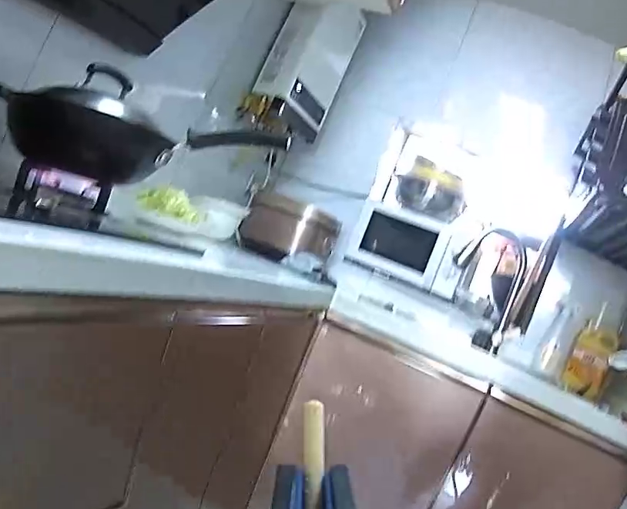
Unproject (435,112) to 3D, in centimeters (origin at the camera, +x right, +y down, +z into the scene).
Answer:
(46.0, -56.4, 173.0)

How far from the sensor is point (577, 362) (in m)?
1.355

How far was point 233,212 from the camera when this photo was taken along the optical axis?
1332 millimetres

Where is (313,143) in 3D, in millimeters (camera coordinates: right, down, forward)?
(1, -441, 1835)

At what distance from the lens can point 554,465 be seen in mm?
926

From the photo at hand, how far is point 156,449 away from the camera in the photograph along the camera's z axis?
26.15 inches

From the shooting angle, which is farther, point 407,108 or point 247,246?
point 407,108

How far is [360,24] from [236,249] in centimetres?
102.1

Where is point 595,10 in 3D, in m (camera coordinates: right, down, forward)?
(1.051, -1.008, 1.409)

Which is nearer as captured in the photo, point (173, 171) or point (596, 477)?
point (596, 477)

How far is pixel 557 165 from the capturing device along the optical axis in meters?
1.556

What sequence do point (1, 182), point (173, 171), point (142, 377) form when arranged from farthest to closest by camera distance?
point (173, 171) > point (1, 182) > point (142, 377)

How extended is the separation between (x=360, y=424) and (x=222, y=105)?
103.0cm

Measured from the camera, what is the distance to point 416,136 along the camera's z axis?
1741 mm

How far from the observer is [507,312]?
1.411m

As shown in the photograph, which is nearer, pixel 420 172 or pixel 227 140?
pixel 227 140

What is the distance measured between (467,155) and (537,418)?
103.1 centimetres

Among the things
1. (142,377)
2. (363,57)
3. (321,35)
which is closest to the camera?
(142,377)

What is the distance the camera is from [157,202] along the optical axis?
105.8 centimetres

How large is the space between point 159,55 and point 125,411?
0.937m

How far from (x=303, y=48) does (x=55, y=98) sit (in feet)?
3.383

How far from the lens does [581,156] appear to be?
4.733ft

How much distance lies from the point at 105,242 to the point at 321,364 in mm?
771
